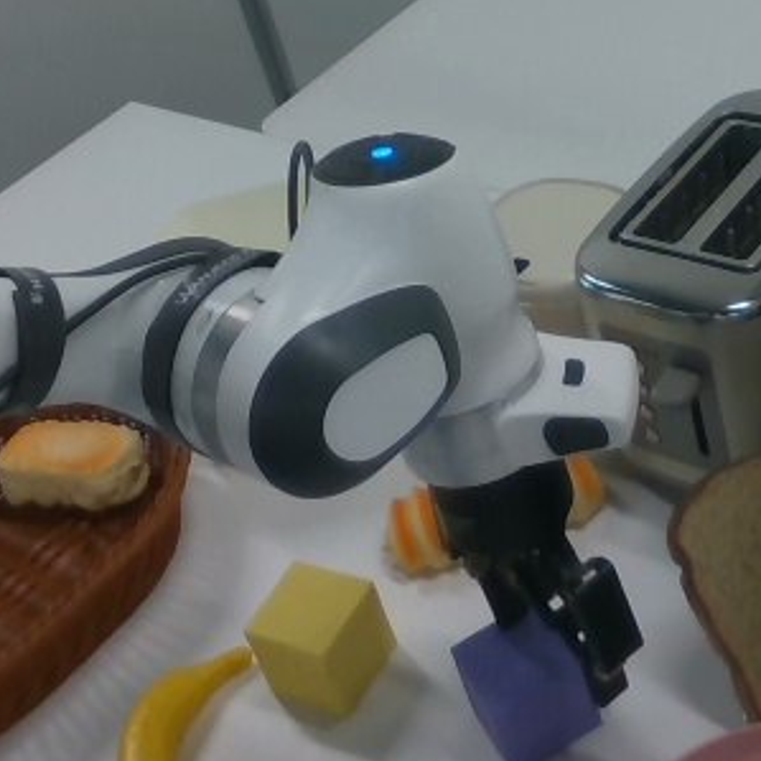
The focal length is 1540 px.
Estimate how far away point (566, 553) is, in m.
0.827
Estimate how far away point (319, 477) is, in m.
0.689
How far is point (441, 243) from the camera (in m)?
0.721
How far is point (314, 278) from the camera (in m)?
0.696
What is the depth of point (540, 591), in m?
0.838
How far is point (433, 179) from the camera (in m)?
0.716
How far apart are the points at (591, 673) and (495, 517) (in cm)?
11.7
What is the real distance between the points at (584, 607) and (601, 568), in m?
0.022
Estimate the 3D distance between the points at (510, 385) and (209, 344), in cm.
15.5
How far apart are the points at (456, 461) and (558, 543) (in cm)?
8.8
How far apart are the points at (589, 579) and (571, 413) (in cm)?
9.9
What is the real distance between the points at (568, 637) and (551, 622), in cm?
1.4
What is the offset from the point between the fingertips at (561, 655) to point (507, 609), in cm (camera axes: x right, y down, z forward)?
-3.1, -1.9, 2.6
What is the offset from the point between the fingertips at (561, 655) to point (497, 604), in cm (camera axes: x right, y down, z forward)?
-3.7, -2.4, 2.0
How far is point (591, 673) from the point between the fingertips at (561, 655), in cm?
5.7
